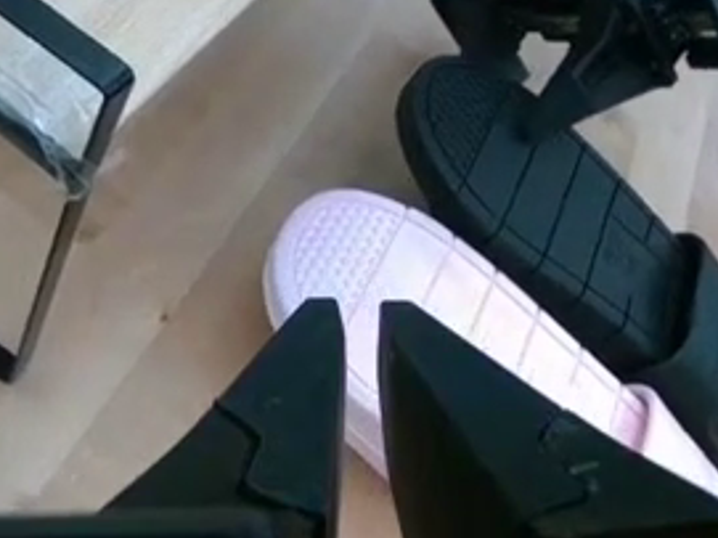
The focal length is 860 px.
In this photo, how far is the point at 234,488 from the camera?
0.203 ft

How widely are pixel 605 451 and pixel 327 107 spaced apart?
0.42 metres

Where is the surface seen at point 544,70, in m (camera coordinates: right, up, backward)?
(0.110, 0.120, -0.517)

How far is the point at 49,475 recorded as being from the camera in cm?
32.3

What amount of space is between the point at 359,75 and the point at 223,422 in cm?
44.4

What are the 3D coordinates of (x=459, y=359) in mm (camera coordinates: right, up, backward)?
(10, -9, -90)

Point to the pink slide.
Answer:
(443, 308)

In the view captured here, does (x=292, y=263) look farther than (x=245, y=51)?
No

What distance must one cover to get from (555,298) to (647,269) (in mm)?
63

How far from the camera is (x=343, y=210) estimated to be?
1.244 feet

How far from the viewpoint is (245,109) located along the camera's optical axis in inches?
17.65

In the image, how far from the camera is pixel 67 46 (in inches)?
7.54

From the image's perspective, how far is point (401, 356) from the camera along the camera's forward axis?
92mm

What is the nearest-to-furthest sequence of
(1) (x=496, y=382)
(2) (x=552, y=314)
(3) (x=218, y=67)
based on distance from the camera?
(1) (x=496, y=382) < (2) (x=552, y=314) < (3) (x=218, y=67)

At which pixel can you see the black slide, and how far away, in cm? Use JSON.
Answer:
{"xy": [600, 242], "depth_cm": 42.1}

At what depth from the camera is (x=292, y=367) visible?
0.279 feet

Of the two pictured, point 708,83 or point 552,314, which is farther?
point 708,83

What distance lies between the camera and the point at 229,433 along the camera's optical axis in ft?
0.23

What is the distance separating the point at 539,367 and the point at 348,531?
4.13 inches
